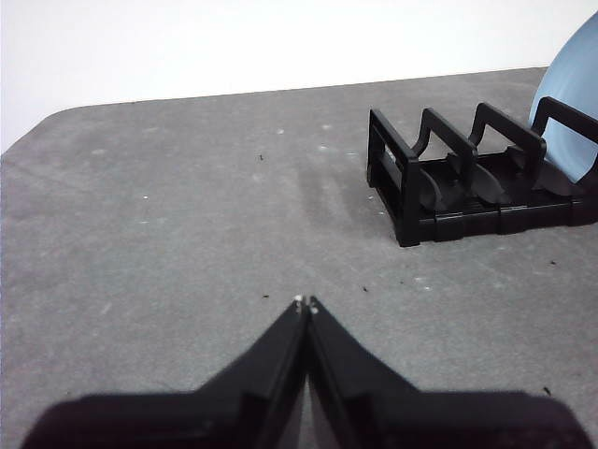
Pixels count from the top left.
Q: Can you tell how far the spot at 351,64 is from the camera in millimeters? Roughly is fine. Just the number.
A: 762
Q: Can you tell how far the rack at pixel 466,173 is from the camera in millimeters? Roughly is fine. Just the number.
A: 338
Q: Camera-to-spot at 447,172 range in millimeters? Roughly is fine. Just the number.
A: 409
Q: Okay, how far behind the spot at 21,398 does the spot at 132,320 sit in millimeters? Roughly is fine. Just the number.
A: 48
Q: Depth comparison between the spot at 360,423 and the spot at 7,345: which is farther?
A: spot at 7,345
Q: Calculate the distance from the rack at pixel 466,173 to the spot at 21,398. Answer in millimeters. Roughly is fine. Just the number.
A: 338
